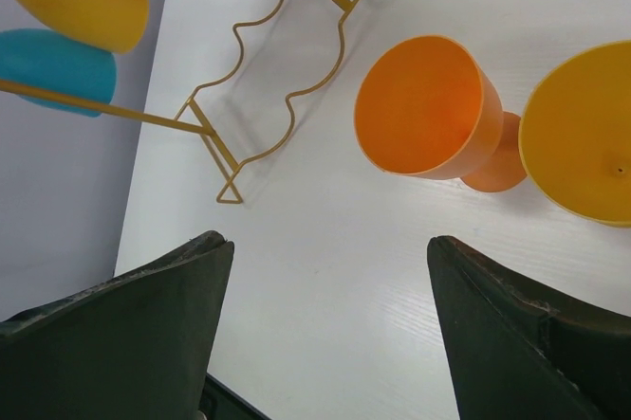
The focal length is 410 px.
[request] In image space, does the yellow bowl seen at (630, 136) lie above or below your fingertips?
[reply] Above
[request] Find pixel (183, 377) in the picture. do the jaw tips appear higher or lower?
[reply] Higher
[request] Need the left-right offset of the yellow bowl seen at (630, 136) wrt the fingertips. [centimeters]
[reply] Right 18.3 centimeters
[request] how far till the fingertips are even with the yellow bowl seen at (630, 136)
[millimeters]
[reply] About 103 millimeters
